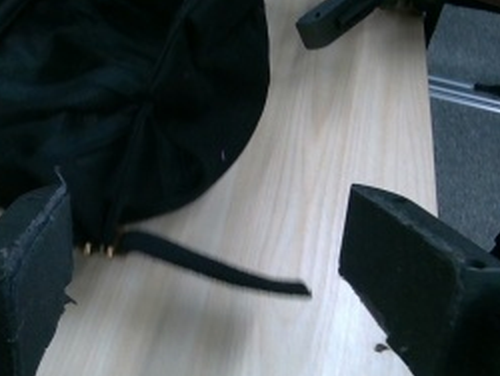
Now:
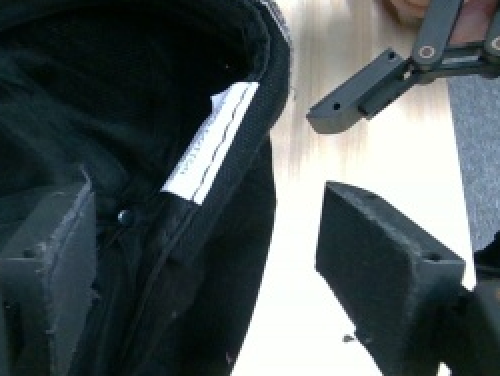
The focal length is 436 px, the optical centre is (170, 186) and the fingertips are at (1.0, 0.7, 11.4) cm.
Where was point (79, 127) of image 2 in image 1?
[125, 47]
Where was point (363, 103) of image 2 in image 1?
[338, 16]
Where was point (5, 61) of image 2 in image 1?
out of view
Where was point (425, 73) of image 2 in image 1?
out of view
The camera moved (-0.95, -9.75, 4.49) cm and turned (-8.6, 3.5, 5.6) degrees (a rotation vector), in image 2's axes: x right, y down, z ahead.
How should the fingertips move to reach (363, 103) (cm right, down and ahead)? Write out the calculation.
Match in image 1: (338, 16)
Lens distortion: small
Corrected for the turn = (338, 16) rotated by (8.6, -3.5, -5.6) degrees = (298, -76)
Parallax in y = -76 - 103 = -179 px
Pixels from centre = -76 - 186 = -262 px
Depth = (focal length * move down - pixels from centre * move ahead) / parallax = (436 * (-9.75) - (-262) * 4.49) / (-179) = (-4251 - (-1176.38)) / (-179) = -3074.62 / (-179) = 17.2 cm
Right of the camera = (x - centre x) * depth / focal length = (363 - 170) * 17.2 / 436 = 7.6 cm
Down from the camera = (y - centre y) * depth / focal length = (103 - 186) * 17.2 / 436 = -3.3 cm
From the fingertips = (right, down, depth) - fingertips = (7.6, -3.3, 17.2) - (1.0, 0.7, 11.4) = (6.6, -4.0, 5.8) cm
Would closing now pinch that exact spot? no
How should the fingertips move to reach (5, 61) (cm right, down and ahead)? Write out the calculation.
Match in image 1: out of view, so can't triangulate
Depth by eye: about 19.7 cm
Right of the camera = (x - centre x) * depth / focal length = (5 - 170) * 19.7 / 436 = -7.5 cm
Down from the camera = (y - centre y) * depth / focal length = (61 - 186) * 19.7 / 436 = -5.6 cm
From the fingertips = (right, down, depth) - fingertips = (-7.5, -5.6, 19.7) - (1.0, 0.7, 11.4) = (-8.5, -6.3, 8.3) cm
Would closing now pinch that exact spot? no
